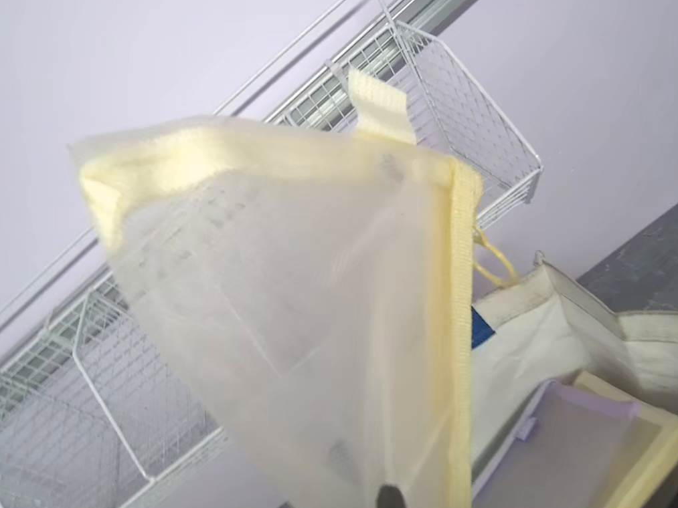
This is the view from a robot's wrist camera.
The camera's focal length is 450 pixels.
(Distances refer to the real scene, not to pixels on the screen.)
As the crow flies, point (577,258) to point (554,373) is 8.9 inches.
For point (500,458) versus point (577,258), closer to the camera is point (500,458).
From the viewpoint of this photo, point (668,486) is 10.5 inches away.
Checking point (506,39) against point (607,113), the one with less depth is point (506,39).
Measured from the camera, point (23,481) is 19.0 inches away.
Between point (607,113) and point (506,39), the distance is 6.0 inches.
